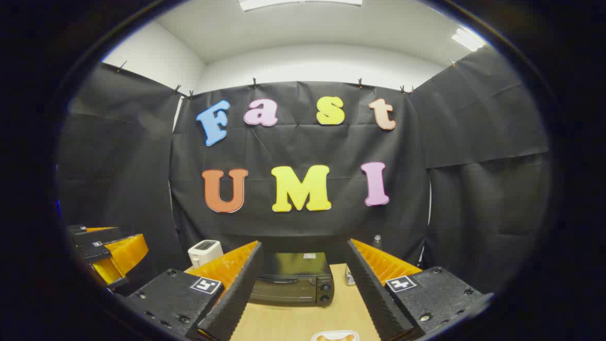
I want to know how far the electric oven at [293, 279] is from the camera. Don't use digits. -> Forty-three centimetres
How far is point [421, 105] from where the picture was taken? Don't use digits. -> One hundred two centimetres
How far into the scene is point [428, 171], counting from the camera? Don't use digits. -> One hundred centimetres
Looking at this photo, what's the depth of point [346, 213]? Don't use digits. -> Ninety-seven centimetres
Given 200 centimetres, is point [308, 86] nearer the camera than that? Yes or no? -> Yes
Point [225, 91] or point [386, 74], farther from camera? -> Point [386, 74]
If you stretched a string from the electric oven at [293, 279] straight to point [428, 171], how long would it be? Don't use digits. -> One hundred twenty-one centimetres
